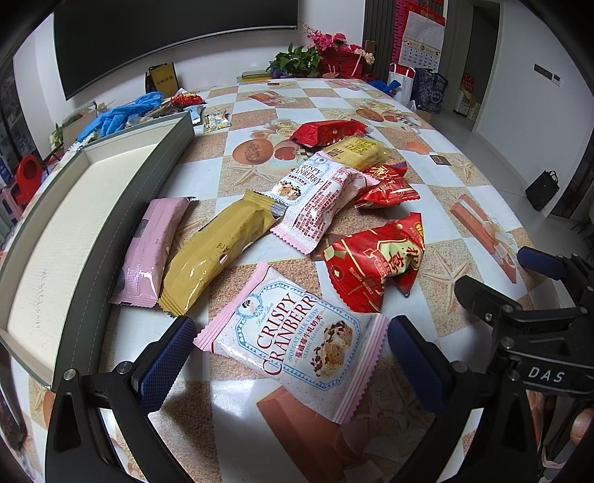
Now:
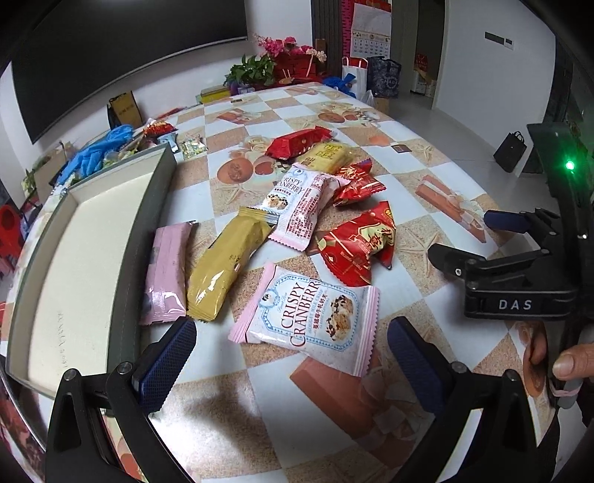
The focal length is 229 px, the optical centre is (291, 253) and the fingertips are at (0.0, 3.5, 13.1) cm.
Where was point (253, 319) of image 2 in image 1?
[224, 328]
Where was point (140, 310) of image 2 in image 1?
[114, 286]
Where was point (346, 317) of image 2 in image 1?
[341, 350]
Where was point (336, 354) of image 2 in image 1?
[317, 393]
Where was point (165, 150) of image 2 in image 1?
[182, 119]
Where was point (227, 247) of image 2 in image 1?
[218, 233]
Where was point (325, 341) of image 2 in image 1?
[306, 375]
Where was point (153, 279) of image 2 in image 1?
[133, 255]
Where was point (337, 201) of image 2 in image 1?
[360, 202]
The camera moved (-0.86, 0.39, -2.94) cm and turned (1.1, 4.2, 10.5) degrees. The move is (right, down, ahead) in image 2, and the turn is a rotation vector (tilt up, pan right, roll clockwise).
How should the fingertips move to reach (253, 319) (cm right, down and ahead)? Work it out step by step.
In image 1: (224, 328)
Lens distortion: small
With the camera's turn undone = (224, 328) rotated by (-1.1, -4.2, -10.5) degrees = (221, 347)
Parallax in x = 221 − 253 = -32 px
Pixels from centre = 221 − 291 = -70 px
Depth = (focal length × move right − pixels from centre × move ahead) / parallax = (229 × (-0.86) − (-70) × (-2.94)) / (-32) = (-196.94 − 205.8) / (-32) = -402.74 / (-32) = 12.6 cm
Right of the camera ≈ -2.2 cm
Down from the camera ≈ 3.8 cm
Offset = (right, down, depth) − fingertips = (-2.2, 3.8, 12.6) − (0.0, 3.5, 13.1) = (-2.2, 0.3, -0.5) cm
Between the fingers? maybe
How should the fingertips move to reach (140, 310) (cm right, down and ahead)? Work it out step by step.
In image 1: (114, 286)
Lens distortion: too large to triangulate
Depth by eye ≈ 14.0 cm
Right of the camera ≈ -11.3 cm
Down from the camera ≈ 4.2 cm
Offset = (right, down, depth) − fingertips = (-11.3, 4.2, 14.0) − (0.0, 3.5, 13.1) = (-11.3, 0.7, 0.9) cm
Between the fingers? no
